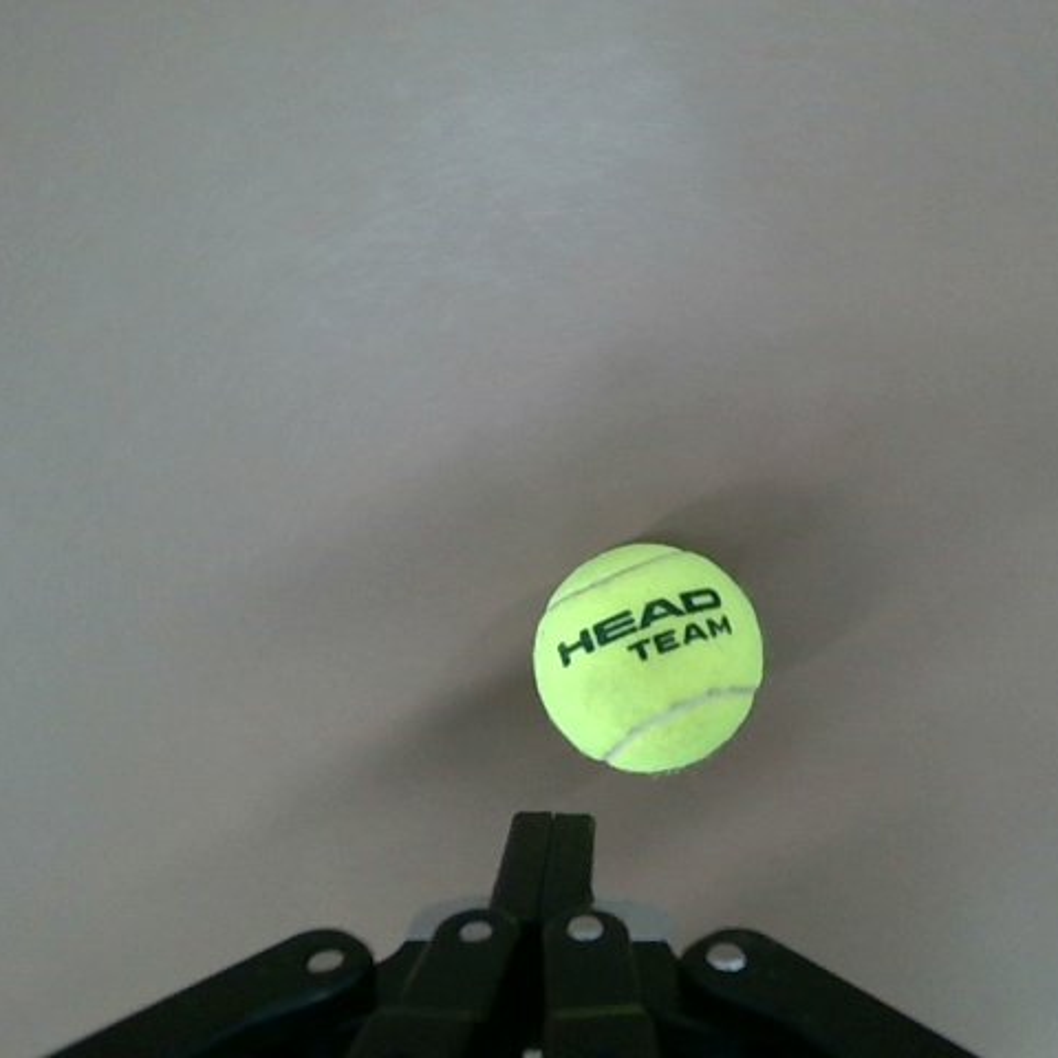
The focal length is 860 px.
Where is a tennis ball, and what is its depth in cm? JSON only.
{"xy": [649, 644], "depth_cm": 22.3}
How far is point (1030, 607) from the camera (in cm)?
28.6
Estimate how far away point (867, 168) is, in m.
0.250
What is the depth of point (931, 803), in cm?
30.0
